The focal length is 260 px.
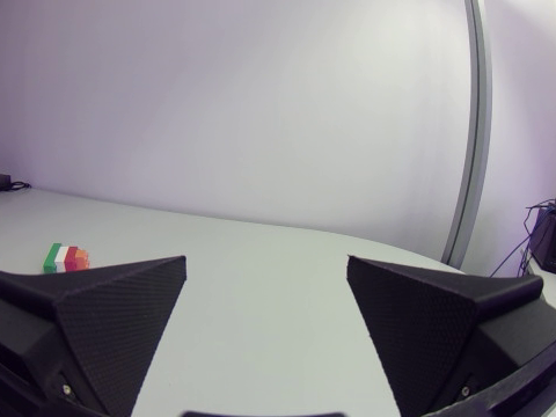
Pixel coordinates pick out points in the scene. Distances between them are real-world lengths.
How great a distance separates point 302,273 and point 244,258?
4.91 inches

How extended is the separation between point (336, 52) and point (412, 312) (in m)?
0.800

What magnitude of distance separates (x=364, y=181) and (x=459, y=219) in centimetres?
32.0

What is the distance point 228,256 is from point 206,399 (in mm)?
350

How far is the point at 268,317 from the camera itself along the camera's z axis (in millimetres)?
363

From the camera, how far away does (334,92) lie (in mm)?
714

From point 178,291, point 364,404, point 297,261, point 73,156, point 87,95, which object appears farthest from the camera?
point 73,156

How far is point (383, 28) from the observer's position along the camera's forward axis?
653mm

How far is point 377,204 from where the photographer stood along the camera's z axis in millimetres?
812

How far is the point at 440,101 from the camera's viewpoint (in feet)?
2.368

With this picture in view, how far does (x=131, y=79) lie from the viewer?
0.670 m

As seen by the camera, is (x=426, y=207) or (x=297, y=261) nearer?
(x=297, y=261)

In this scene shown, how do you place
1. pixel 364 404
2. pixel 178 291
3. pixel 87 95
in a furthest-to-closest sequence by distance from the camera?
pixel 87 95 → pixel 364 404 → pixel 178 291

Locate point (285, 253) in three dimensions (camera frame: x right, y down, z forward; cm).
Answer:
(1.8, 10.3, 60.3)

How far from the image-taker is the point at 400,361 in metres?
0.068

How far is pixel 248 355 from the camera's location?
28.4 cm

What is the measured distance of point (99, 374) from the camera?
47 mm

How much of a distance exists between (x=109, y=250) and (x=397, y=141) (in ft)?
2.766

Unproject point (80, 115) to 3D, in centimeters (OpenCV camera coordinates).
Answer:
(-68.9, -31.7, 68.8)

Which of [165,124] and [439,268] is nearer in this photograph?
[439,268]

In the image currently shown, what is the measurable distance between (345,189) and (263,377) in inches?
25.17

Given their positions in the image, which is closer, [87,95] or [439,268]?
[439,268]

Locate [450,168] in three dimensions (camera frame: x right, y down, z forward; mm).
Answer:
(610, -133, 783)
